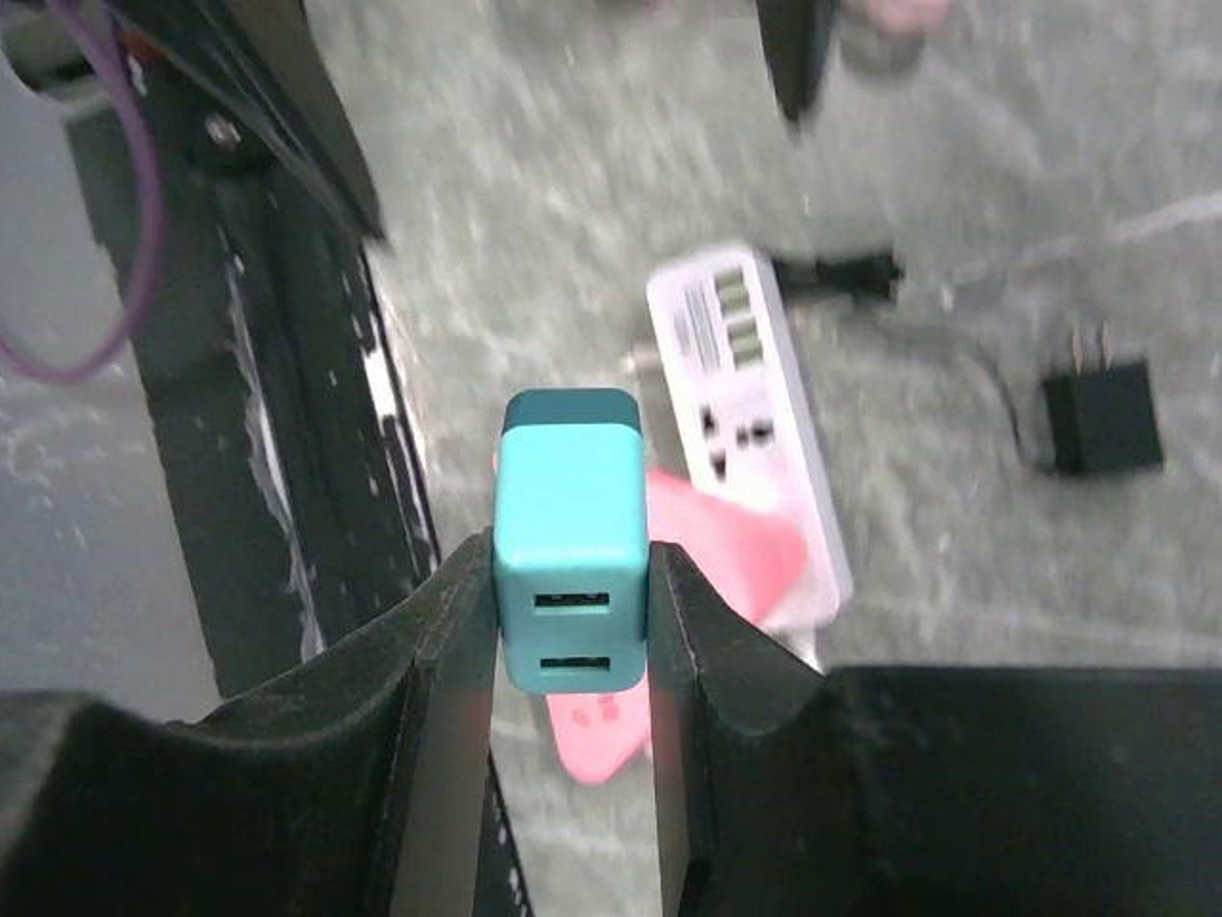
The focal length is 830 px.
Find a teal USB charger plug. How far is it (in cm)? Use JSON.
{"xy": [571, 501], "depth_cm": 13.9}
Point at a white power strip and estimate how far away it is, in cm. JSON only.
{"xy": [730, 363], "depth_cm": 34.2}
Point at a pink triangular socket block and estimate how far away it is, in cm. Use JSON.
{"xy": [747, 545], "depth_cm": 31.4}
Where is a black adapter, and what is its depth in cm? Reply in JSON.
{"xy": [1100, 400], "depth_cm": 34.5}
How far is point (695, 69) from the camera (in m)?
0.386
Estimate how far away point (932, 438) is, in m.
0.375
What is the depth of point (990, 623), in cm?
37.1
